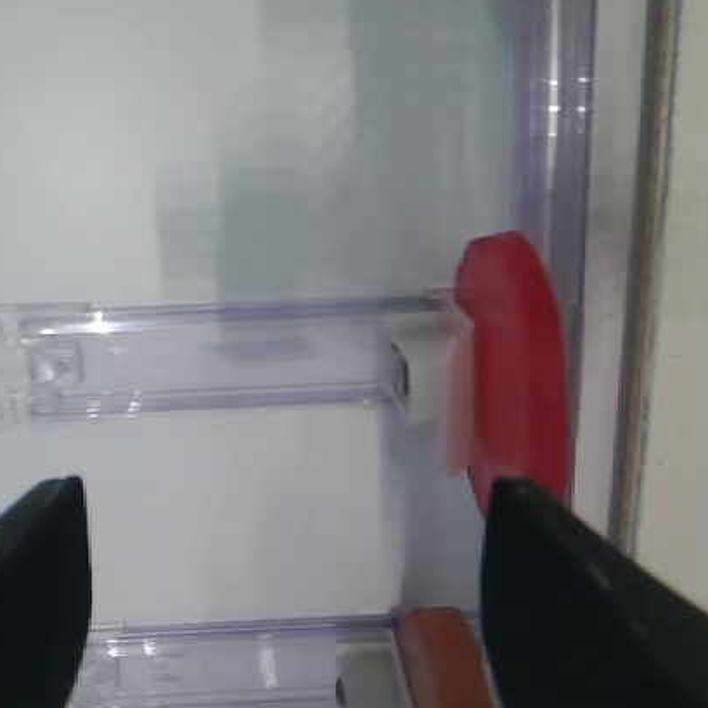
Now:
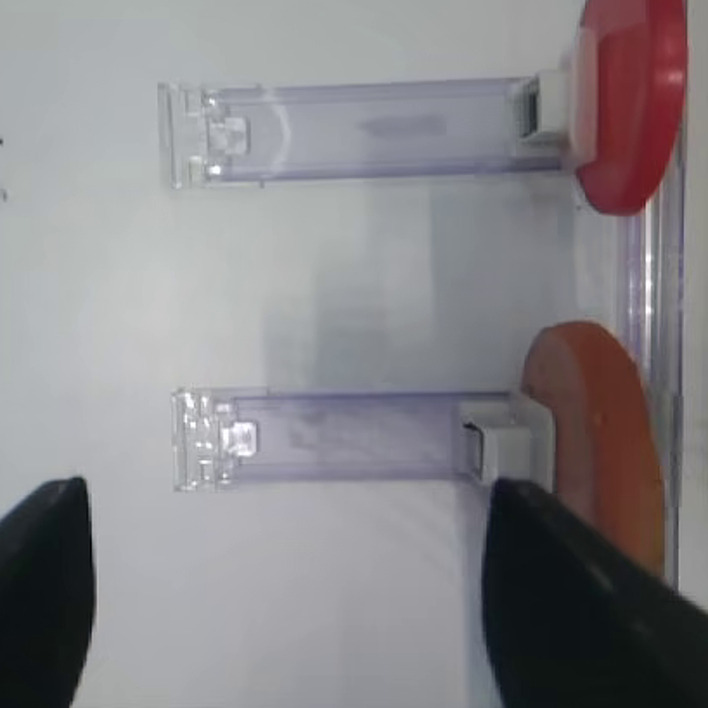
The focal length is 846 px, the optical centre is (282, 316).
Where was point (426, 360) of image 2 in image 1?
[298, 591]
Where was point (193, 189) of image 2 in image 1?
[18, 425]
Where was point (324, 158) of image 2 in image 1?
[172, 387]
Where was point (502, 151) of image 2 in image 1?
[379, 379]
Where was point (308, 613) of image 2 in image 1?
out of view
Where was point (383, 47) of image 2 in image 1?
[235, 263]
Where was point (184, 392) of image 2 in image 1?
hidden
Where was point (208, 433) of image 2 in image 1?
hidden
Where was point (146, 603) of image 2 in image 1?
out of view
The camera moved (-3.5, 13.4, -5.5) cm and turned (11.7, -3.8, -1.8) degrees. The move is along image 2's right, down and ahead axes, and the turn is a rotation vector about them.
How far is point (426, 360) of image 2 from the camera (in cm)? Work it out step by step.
In image 1: (298, 591)
Lens distortion: small
Corrected for the turn = (298, 591) rotated by (-11.7, 3.8, 1.8) degrees = (346, 801)
Parallax in y = 801 - 360 = 441 px
Pixels from centre = 801 - 316 = 485 px
Depth = (focal length × move down - pixels from centre × move ahead) / parallax = (846 × 13.4 - 485 × (-5.5)) / 441 = (11336.4 - (-2667.5)) / 441 = 14003.9 / 441 = 31.8 cm
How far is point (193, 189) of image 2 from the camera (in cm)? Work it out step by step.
In image 1: (18, 425)
Lens distortion: small
Corrected for the turn = (18, 425) rotated by (-11.7, 3.8, 1.8) degrees = (62, 596)
Parallax in y = 596 - 189 = 407 px
Pixels from centre = 596 - 316 = 280 px
Depth = (focal length × move down - pixels from centre × move ahead) / parallax = (846 × 13.4 - 280 × (-5.5)) / 407 = (11336.4 - (-1540)) / 407 = 12876.4 / 407 = 31.6 cm
